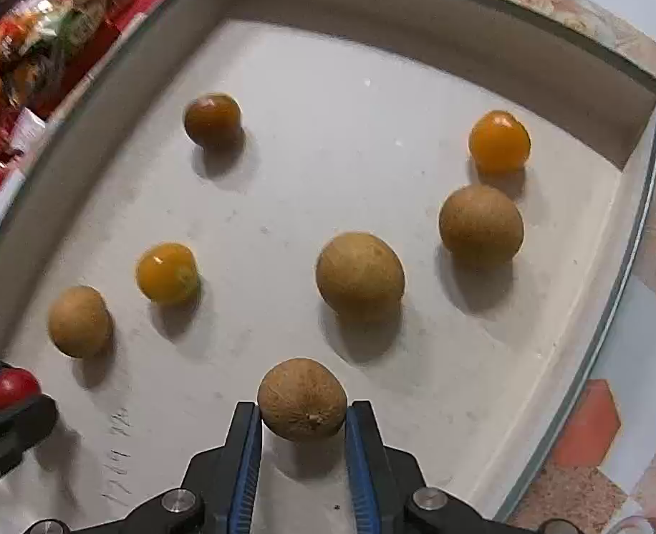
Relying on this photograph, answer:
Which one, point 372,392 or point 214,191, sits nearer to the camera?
point 372,392

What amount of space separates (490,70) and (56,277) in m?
0.207

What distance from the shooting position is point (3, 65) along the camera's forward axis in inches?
16.15

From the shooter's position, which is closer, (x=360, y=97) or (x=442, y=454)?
(x=442, y=454)

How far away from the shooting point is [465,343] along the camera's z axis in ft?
0.443

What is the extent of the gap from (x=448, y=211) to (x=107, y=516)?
16.7 centimetres

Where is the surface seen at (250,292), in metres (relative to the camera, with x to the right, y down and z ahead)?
(-0.027, 0.009, 0.151)

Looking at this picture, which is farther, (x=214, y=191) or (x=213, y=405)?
(x=214, y=191)

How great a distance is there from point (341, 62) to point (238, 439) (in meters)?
0.152

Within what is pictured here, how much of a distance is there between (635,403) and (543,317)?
0.157ft

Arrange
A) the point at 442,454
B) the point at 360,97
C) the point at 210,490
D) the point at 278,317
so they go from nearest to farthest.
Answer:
the point at 210,490 < the point at 442,454 < the point at 278,317 < the point at 360,97

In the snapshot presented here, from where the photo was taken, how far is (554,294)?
13.5 centimetres

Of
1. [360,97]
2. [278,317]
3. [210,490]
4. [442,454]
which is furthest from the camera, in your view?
[360,97]

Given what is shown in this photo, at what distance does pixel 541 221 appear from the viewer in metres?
0.142

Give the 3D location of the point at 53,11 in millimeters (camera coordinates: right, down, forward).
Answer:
(-347, -346, 422)

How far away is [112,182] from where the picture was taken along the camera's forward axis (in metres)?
0.179

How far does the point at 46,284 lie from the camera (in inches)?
6.74

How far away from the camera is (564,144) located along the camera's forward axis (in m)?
0.148

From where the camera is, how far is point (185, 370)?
5.77 inches

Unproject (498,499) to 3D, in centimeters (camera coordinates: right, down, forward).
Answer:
(4.8, 6.3, 10.3)

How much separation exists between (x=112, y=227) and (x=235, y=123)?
0.068 metres

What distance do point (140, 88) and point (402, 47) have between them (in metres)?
0.120

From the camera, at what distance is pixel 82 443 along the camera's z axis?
146 mm
